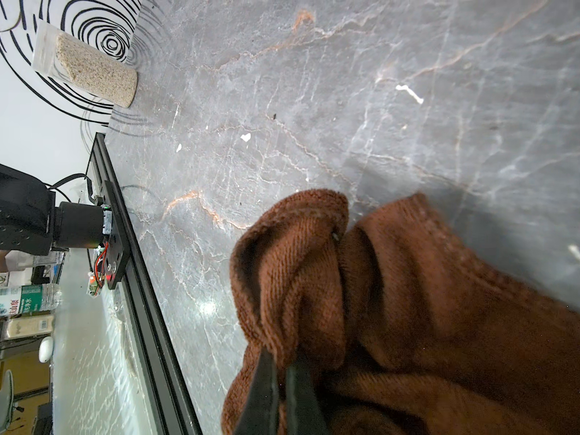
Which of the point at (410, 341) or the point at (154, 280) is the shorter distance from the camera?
point at (410, 341)

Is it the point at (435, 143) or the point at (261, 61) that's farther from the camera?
point at (261, 61)

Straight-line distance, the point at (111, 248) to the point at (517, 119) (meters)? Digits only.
0.431

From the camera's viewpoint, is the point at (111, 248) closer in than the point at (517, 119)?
No

